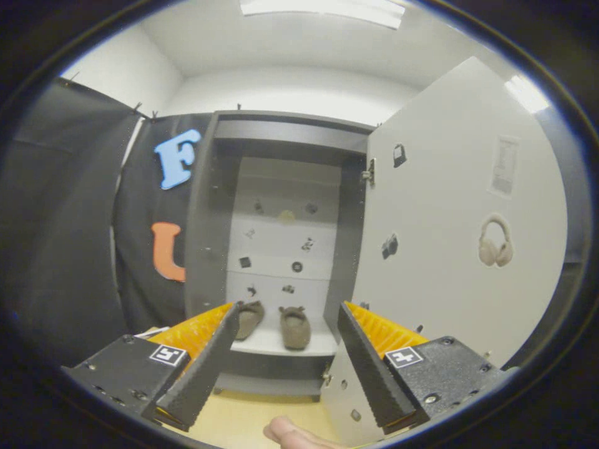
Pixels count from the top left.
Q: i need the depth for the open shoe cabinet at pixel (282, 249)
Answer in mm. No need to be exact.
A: 648 mm
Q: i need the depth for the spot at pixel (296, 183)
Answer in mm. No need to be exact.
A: 664 mm
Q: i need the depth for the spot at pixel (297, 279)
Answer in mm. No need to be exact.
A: 647 mm
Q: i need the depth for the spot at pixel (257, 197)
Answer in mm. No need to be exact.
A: 650 mm
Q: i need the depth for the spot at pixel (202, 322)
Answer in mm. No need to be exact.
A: 107 mm
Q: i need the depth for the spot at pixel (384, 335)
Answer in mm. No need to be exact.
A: 93 mm
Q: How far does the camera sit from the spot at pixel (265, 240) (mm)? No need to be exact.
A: 645 mm
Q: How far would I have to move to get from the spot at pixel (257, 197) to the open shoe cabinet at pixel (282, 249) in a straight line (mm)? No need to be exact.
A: 214 mm
